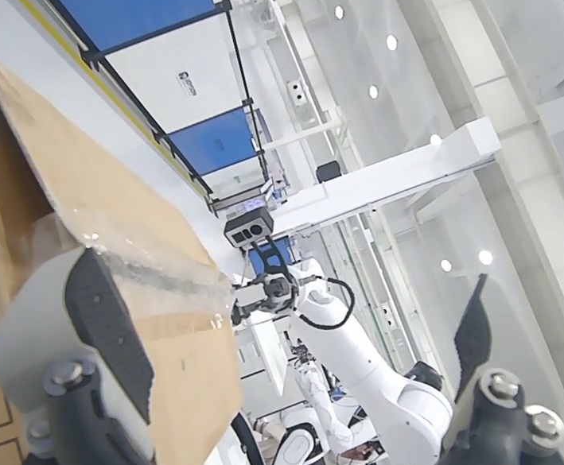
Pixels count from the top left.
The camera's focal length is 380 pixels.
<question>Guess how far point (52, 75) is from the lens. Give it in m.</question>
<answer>2.22</answer>
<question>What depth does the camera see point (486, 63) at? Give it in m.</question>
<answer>4.29</answer>
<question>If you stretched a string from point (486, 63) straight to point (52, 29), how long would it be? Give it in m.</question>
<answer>4.22</answer>
